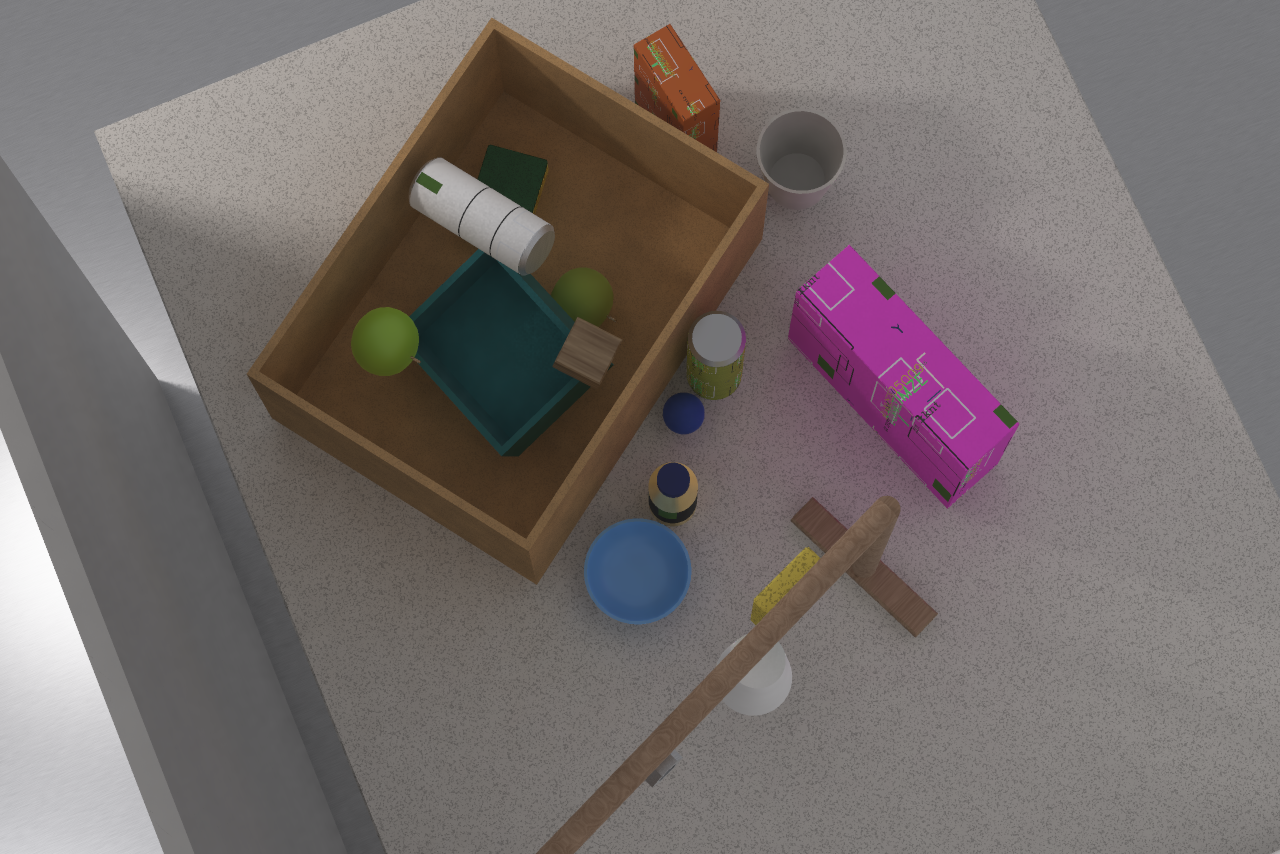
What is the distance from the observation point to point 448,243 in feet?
8.87

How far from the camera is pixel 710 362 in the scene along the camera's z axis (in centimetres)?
254.2

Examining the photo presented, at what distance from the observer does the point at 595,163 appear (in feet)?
8.93

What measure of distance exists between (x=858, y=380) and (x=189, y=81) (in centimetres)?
142.4

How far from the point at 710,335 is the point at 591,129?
26.6 centimetres

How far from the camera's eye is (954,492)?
257.5cm

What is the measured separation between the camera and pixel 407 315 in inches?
101.26

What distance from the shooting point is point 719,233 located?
2705 millimetres

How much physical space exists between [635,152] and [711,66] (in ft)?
0.47

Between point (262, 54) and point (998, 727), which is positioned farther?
point (262, 54)

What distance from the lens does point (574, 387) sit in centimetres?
257.2

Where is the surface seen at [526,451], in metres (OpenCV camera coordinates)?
(-0.107, 0.023, 2.657)

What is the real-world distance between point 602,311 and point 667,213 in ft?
0.44

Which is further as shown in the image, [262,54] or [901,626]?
[262,54]

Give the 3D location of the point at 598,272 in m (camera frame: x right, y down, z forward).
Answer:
(-0.039, -0.146, 2.654)

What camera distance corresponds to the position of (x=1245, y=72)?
3.68 metres
